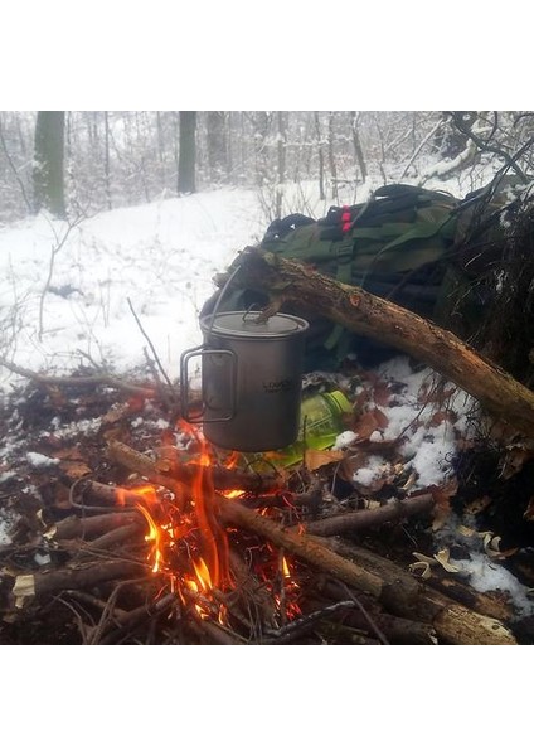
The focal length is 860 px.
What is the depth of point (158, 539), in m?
0.757
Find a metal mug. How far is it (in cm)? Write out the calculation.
Position in the image: (248, 379)
Edge pixels: (242, 450), (253, 311)
Size in the image = sqrt((253 - 242)^2 + (450 - 311)^2) = 139 px
Actual size: about 13.4 cm
Depth = focal length * actual size / size in the image = 860 * 13.4 / 139 = 82.9 cm
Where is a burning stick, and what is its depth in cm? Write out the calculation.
Position in the image: (365, 577)
Edge pixels: (127, 456), (513, 641)
Size in the image = sqrt((513 - 127)^2 + (641 - 456)^2) = 428 px
Actual size: about 35.9 cm
Depth = focal length * actual size / size in the image = 860 * 35.9 / 428 = 72.1 cm
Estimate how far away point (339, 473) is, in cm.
89.8
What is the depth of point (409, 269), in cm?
98.1
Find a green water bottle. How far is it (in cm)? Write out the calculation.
Position in the image: (316, 425)
Edge pixels: (284, 466), (343, 393)
Size in the image = sqrt((343 - 284)^2 + (466 - 393)^2) = 94 px
Actual size: about 10.4 cm
Depth = focal length * actual size / size in the image = 860 * 10.4 / 94 = 95.1 cm
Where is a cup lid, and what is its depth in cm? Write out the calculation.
Position in the image: (252, 325)
Edge pixels: (200, 324), (307, 325)
Size in the image = sqrt((307 - 200)^2 + (325 - 324)^2) = 107 px
Actual size: about 10.6 cm
Depth = focal length * actual size / size in the image = 860 * 10.6 / 107 = 85.2 cm
